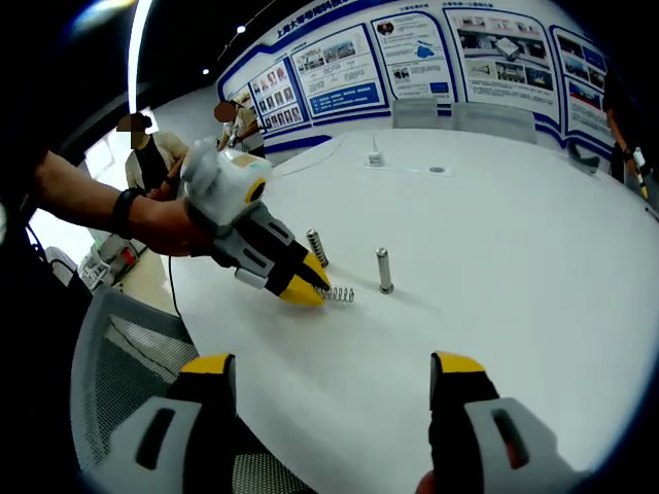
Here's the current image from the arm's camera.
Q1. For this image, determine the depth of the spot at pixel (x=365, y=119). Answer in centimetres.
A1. 216.3 cm

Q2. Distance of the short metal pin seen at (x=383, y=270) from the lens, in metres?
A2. 0.223 m

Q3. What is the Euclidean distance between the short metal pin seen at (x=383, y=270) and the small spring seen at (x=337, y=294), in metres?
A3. 0.063 m

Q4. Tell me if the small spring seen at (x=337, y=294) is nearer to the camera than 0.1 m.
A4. No

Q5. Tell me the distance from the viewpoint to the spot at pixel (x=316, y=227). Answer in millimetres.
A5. 393 mm

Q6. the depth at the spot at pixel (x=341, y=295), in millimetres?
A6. 247 mm

